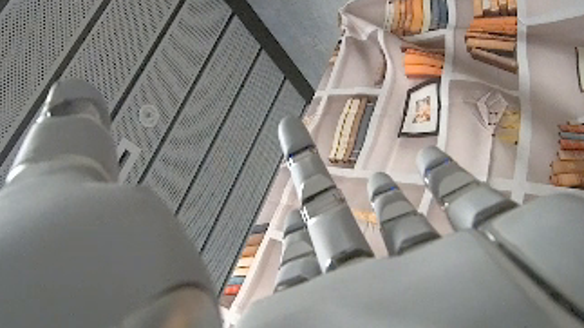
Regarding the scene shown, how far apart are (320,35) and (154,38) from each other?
2.086 ft

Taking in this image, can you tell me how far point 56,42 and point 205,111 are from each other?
0.544 metres

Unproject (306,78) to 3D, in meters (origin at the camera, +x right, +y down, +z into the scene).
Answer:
(0.070, -0.376, 1.920)

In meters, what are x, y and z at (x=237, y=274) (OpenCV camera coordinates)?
(-0.114, 0.212, 0.846)

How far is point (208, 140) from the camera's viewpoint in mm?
1585

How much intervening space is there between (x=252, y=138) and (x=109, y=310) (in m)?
1.717

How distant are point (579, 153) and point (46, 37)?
4.224 ft

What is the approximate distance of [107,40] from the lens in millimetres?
1258

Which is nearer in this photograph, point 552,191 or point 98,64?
point 552,191

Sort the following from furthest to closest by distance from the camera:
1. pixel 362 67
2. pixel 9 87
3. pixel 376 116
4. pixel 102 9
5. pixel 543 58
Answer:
pixel 102 9
pixel 9 87
pixel 362 67
pixel 376 116
pixel 543 58

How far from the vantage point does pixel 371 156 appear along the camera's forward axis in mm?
824

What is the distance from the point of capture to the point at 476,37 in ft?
2.725

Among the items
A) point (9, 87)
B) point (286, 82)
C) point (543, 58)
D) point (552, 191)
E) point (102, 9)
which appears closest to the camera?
point (552, 191)

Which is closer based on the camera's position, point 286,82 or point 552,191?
point 552,191

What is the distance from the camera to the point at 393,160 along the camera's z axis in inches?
30.96

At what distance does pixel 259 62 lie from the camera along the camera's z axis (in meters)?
1.723

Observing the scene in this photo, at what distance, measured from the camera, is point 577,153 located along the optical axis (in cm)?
60.7

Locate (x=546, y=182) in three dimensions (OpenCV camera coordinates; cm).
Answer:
(38.0, 2.4, 60.0)

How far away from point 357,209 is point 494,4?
0.496 m

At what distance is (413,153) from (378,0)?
0.463m

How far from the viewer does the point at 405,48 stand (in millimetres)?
890

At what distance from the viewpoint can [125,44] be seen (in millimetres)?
1299

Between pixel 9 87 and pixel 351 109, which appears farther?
pixel 9 87
